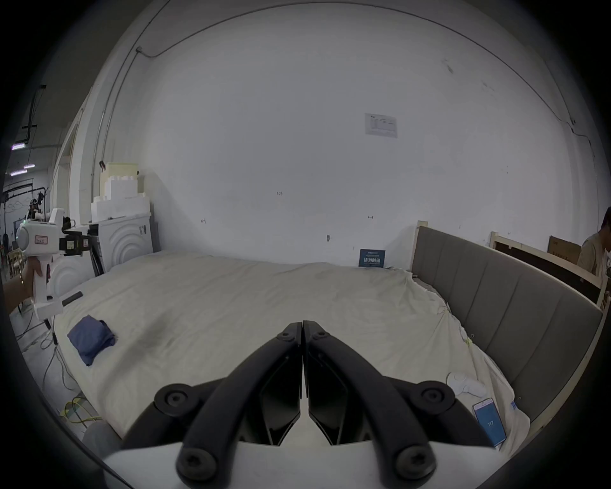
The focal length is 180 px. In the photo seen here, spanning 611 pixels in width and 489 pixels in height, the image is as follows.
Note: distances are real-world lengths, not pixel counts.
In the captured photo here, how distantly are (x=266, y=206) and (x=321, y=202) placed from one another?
1.268 ft

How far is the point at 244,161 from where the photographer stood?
1.178 m

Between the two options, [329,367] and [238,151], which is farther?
[238,151]

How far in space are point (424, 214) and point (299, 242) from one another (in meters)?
0.937

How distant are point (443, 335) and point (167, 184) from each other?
208.3cm

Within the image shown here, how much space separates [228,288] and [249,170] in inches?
33.58

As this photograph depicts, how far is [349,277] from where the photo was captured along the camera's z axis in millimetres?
919

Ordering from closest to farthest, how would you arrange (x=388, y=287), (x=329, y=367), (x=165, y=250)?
(x=329, y=367), (x=388, y=287), (x=165, y=250)

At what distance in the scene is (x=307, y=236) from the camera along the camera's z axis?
1.246m

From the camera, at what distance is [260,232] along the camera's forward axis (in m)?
1.277

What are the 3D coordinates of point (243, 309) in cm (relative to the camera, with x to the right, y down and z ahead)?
(-23.0, 23.8, 61.7)

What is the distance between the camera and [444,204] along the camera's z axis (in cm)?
107.4

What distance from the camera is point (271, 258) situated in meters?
1.310

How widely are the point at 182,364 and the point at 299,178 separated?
1.164 meters

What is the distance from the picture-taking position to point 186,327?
471 millimetres

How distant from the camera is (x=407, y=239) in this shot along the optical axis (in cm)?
116.8

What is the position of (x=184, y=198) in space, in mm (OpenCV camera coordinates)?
(-1031, -394, 1288)

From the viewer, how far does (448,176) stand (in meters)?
1.021

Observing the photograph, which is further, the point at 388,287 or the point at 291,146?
the point at 291,146

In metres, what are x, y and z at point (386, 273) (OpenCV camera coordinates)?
(0.455, 0.160, 0.943)

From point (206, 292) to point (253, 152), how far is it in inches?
38.82

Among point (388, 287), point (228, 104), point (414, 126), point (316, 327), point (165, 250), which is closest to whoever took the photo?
point (316, 327)

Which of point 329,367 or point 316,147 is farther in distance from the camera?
point 316,147
